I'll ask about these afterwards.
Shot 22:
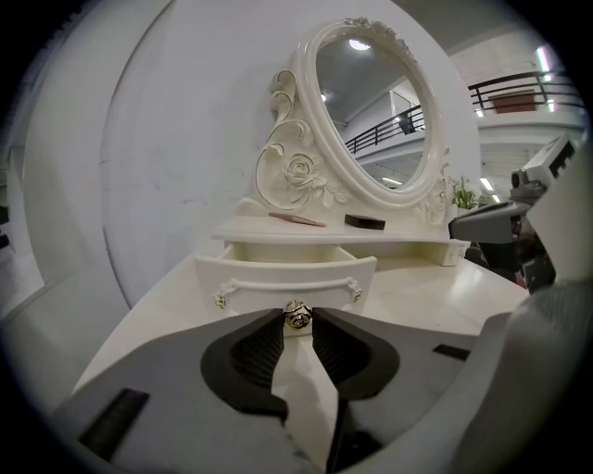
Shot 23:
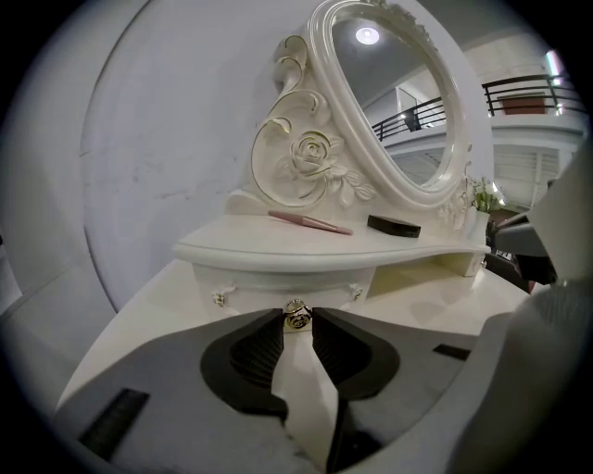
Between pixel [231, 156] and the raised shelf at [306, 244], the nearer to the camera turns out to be the raised shelf at [306, 244].
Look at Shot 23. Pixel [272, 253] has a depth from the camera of 8.6 cm.
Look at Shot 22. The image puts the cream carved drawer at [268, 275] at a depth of 10.7 cm.
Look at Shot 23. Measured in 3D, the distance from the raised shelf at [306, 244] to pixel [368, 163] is 19.2 cm.
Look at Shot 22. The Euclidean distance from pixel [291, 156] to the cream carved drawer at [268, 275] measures 24.7 cm.
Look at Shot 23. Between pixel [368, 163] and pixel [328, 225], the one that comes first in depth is pixel [328, 225].
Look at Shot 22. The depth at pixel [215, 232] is 15.5 cm.
